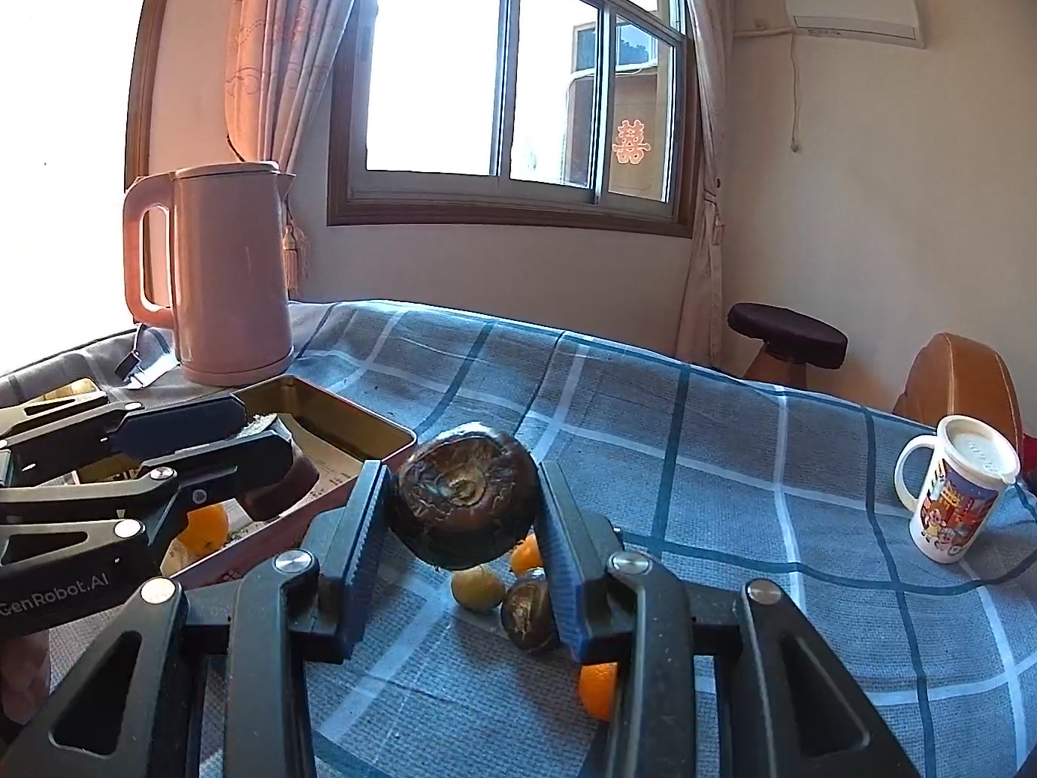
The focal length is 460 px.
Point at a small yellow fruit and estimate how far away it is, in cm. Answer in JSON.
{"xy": [479, 591], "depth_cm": 20.8}
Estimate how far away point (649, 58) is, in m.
1.767
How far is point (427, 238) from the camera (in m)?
1.352
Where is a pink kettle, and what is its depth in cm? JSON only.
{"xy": [228, 313], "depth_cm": 43.0}
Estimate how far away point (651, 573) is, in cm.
7.1
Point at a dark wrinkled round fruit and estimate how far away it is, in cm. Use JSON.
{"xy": [461, 502], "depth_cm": 10.2}
